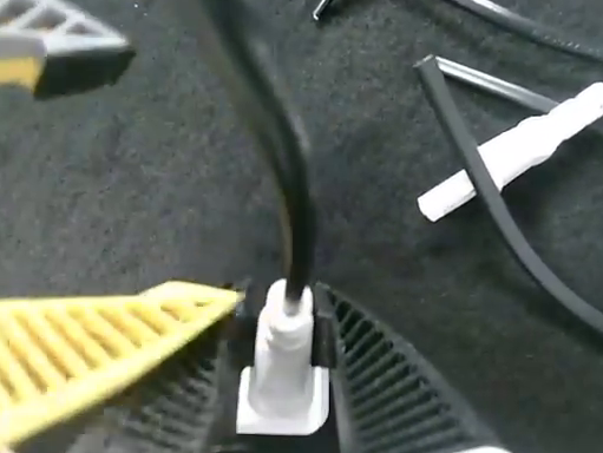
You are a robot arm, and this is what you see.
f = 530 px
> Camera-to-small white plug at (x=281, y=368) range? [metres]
Roughly 0.119m from the viewpoint.
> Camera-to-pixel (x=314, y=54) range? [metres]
Roughly 0.167m from the viewpoint.
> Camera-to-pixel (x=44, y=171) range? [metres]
Roughly 0.184m from the viewpoint.
